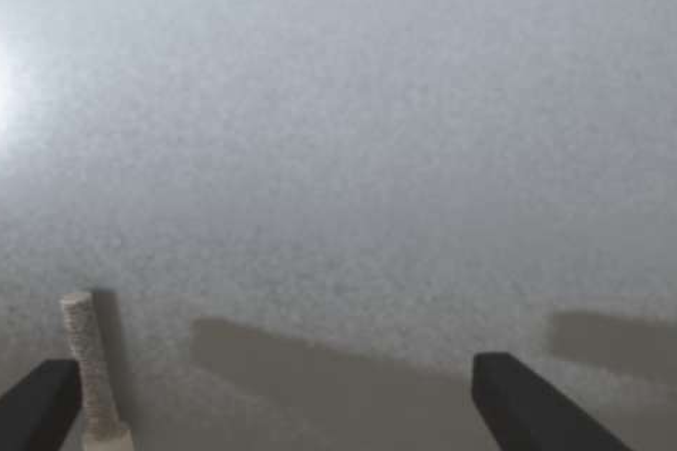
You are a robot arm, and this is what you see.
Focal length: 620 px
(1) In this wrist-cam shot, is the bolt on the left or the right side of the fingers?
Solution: left
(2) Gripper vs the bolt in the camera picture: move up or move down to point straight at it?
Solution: down
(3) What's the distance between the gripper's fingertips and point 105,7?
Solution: roughly 3.7 inches
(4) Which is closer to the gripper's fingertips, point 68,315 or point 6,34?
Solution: point 68,315
